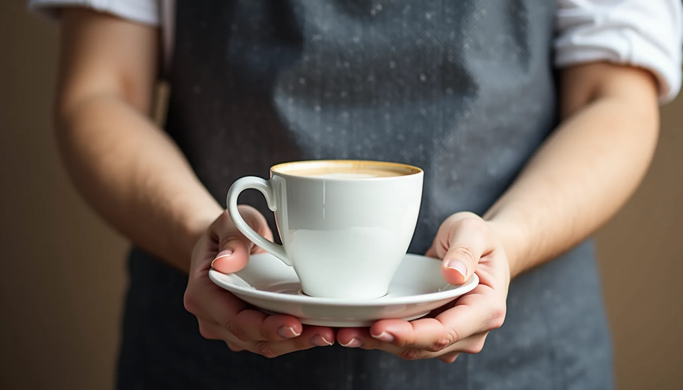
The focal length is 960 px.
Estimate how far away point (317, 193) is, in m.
0.554
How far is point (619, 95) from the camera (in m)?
0.754
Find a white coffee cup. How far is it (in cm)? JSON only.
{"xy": [338, 221], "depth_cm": 55.5}
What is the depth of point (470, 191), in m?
0.751
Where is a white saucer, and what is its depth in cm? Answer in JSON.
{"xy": [315, 310], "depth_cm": 51.4}
